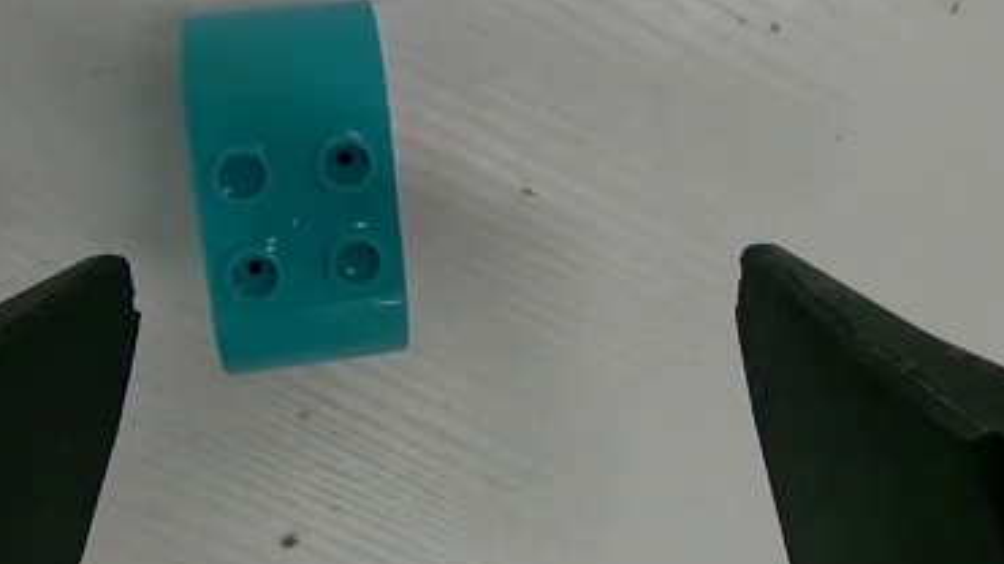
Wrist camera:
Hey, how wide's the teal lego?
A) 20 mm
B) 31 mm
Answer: B
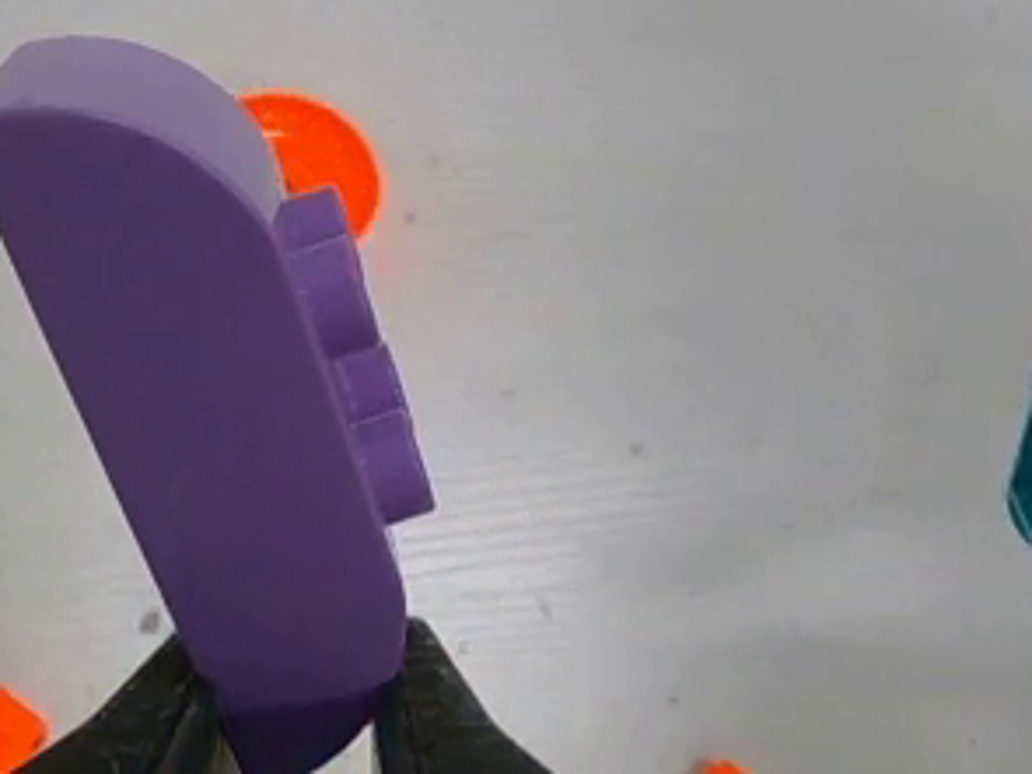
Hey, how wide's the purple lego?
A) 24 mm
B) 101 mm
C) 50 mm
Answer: A
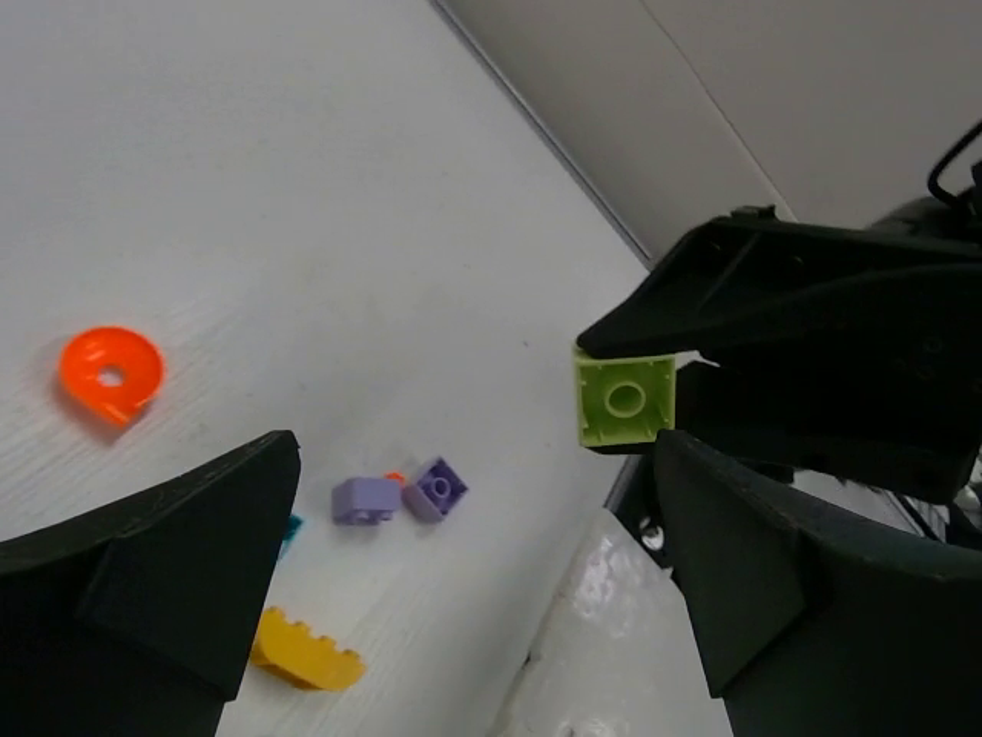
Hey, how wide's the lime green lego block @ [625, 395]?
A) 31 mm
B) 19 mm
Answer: A
